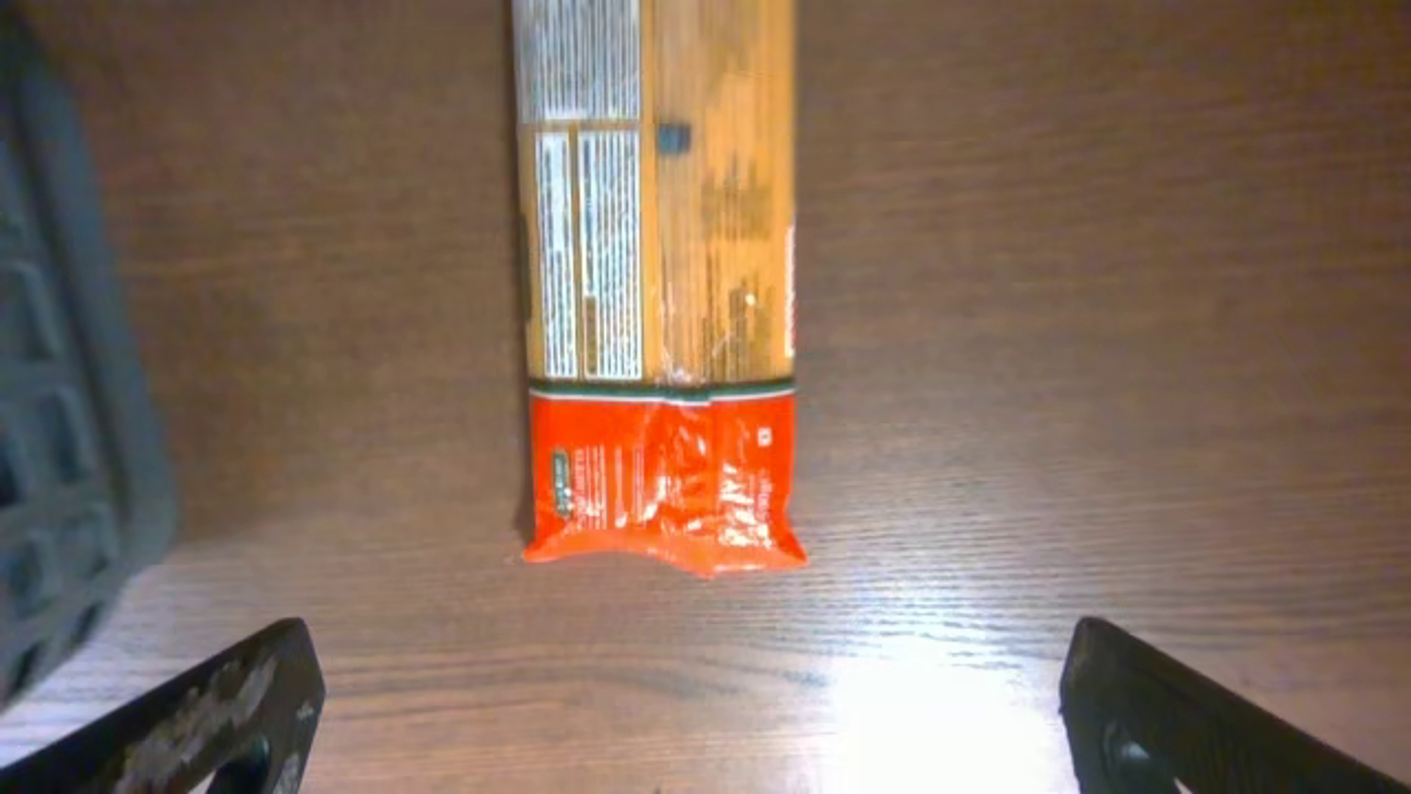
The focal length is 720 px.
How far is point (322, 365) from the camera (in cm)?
25.5
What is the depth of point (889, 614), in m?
0.274
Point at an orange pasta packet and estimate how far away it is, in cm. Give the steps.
Pixel: (653, 76)
Edge pixels: (529, 289), (791, 284)
Span in the image = sqrt((791 - 529)**2 + (289 - 284)**2) = 262 px
Actual span ~ 8.3 cm
Distance from the camera = focal length * actual span / span in the image = 720 * 8.3 / 262 = 22.8 cm
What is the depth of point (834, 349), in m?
0.255
